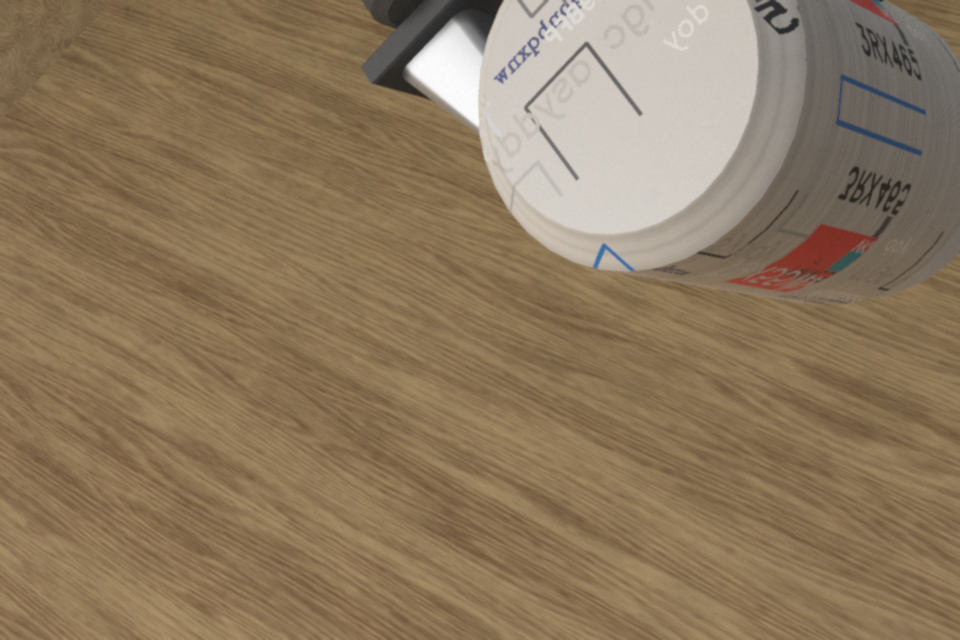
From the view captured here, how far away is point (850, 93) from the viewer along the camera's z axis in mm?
321

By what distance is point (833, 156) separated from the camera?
1.052ft

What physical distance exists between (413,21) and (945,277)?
3.521ft

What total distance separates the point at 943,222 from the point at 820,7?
2.92 inches

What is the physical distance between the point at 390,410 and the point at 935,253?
1.17 metres

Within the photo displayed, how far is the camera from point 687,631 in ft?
4.30

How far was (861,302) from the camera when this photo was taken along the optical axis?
142.3cm

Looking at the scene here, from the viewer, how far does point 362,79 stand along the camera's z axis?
1.79 metres

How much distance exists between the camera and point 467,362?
153.4 cm

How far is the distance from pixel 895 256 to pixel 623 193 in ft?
0.26

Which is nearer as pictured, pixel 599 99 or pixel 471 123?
pixel 599 99

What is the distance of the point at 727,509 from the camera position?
135.8 centimetres

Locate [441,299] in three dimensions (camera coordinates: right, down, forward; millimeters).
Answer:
(-33, -18, 1587)

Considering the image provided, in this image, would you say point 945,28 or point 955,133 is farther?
point 945,28

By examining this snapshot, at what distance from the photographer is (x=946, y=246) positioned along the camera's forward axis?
1.278ft

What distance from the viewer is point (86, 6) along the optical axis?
6.584 ft

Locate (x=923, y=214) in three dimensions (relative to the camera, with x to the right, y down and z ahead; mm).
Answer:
(88, -21, 363)

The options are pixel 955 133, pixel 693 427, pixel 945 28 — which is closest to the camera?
pixel 955 133

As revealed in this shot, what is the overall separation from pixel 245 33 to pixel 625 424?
27.66 inches

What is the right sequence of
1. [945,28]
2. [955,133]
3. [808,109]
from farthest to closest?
[945,28] > [955,133] > [808,109]

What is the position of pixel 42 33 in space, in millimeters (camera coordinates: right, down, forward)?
(-473, -310, 1977)

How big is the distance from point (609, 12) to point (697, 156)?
0.03 m
